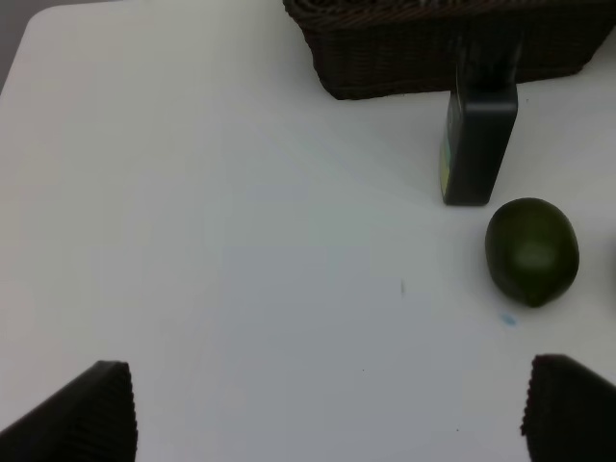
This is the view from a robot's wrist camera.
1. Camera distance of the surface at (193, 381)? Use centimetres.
37.5 cm
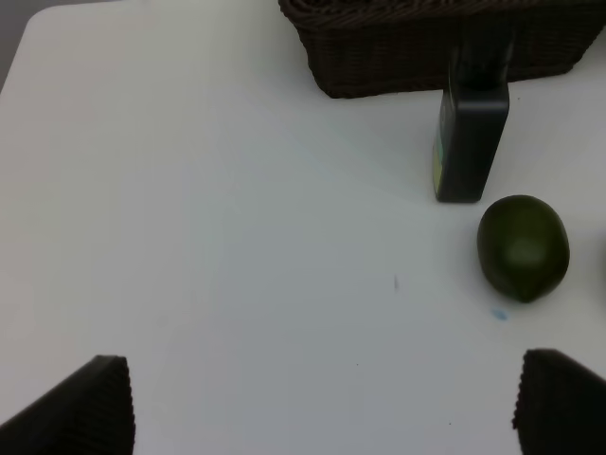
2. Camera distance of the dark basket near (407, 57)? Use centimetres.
47.5 cm
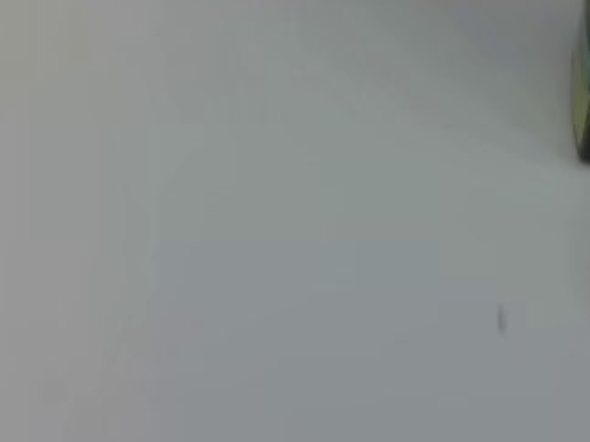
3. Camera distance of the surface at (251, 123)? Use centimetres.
46.7 cm
